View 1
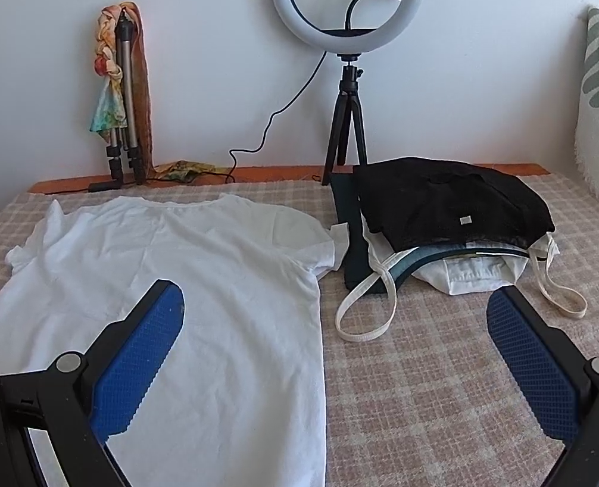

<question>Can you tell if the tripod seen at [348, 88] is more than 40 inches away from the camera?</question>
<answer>no</answer>
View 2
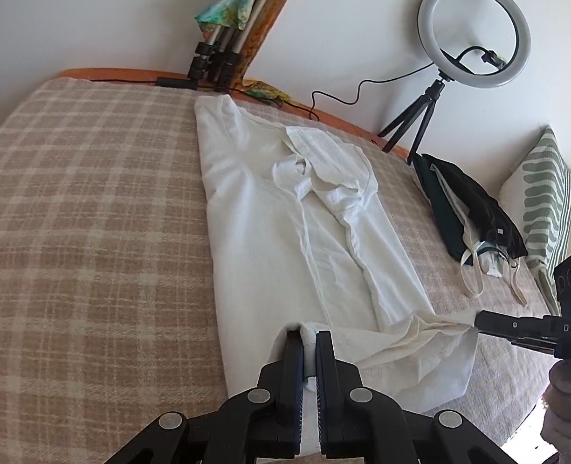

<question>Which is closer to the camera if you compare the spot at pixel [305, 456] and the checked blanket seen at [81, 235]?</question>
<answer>spot at pixel [305, 456]</answer>
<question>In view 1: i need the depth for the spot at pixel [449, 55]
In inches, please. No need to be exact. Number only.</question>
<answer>23</answer>
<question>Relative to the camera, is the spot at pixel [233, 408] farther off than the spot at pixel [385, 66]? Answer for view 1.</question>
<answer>no</answer>
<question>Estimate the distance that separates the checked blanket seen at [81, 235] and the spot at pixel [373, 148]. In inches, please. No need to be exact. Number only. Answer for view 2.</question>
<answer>20</answer>
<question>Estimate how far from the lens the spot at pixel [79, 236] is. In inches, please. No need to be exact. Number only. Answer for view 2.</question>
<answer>7</answer>
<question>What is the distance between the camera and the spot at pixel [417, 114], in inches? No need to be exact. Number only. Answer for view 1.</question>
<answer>25</answer>
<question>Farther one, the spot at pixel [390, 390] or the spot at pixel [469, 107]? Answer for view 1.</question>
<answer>spot at pixel [469, 107]</answer>
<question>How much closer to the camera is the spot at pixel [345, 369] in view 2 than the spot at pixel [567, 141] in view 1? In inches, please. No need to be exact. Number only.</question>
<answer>24</answer>
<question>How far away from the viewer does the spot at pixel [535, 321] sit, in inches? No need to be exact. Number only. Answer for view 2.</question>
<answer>6</answer>
